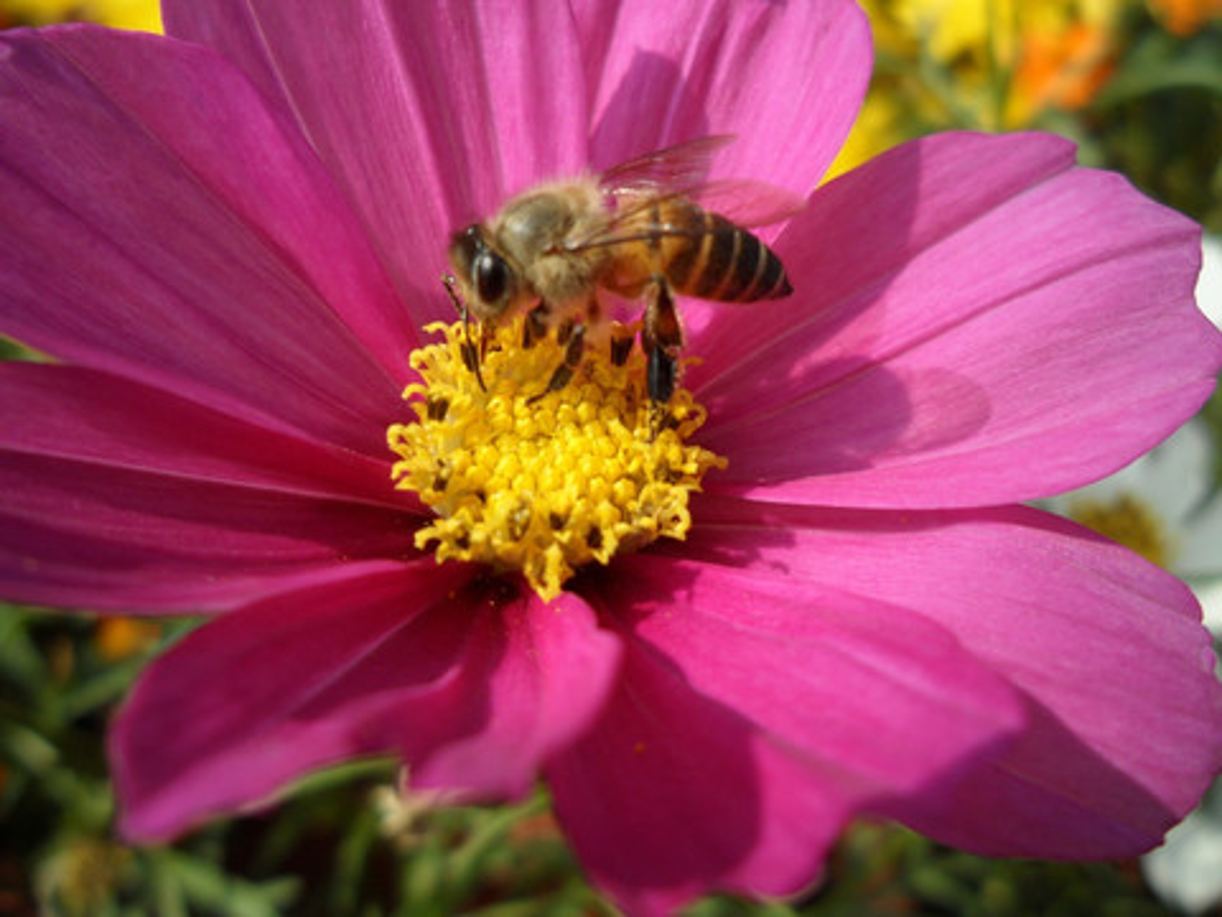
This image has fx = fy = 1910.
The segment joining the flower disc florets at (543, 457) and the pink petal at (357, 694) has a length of 12 mm.
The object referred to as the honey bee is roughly 13 mm long.
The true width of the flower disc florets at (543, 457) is 11 mm.
